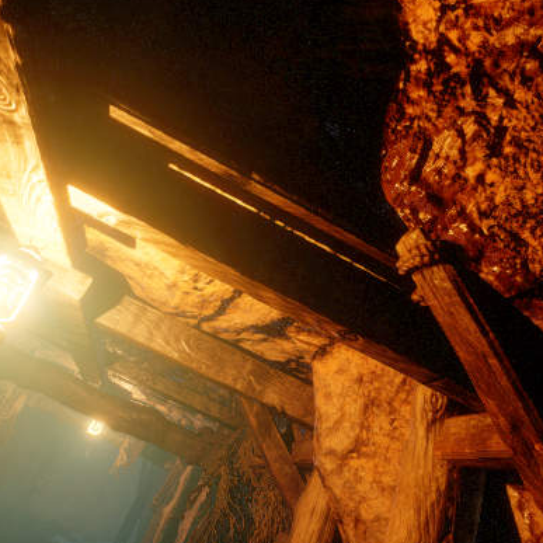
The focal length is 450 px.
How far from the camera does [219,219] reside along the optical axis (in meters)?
1.76

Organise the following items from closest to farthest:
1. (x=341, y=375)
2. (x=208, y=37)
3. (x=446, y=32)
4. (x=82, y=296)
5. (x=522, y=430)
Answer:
(x=446, y=32), (x=522, y=430), (x=208, y=37), (x=82, y=296), (x=341, y=375)

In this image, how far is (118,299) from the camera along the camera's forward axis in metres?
3.22

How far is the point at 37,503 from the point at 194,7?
2374 centimetres

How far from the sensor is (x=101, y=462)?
2213cm

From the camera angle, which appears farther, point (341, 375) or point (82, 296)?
point (341, 375)

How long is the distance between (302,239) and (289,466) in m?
2.45

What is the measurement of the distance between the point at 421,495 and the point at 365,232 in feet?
3.81

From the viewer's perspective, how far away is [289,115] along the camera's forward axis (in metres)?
1.66

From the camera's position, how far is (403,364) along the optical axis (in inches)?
72.0

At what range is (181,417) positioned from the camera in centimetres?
834

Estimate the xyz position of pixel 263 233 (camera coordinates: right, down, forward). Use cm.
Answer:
(-4, -14, 180)

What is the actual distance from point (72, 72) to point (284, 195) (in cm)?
77

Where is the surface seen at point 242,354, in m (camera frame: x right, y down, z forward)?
(-0.23, 0.64, 3.34)

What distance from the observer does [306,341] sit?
2882 mm

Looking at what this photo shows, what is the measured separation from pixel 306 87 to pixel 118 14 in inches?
27.4

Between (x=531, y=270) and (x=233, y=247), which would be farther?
(x=233, y=247)

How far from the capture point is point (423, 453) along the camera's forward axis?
1.96 m

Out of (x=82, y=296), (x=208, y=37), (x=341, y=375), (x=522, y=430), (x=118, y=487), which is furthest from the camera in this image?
(x=118, y=487)

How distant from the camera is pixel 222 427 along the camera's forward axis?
5.29m

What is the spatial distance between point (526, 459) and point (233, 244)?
3.91 ft

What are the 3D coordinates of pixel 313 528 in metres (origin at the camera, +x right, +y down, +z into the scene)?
(0.25, 1.57, 2.63)

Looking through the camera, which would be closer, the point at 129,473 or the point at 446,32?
the point at 446,32
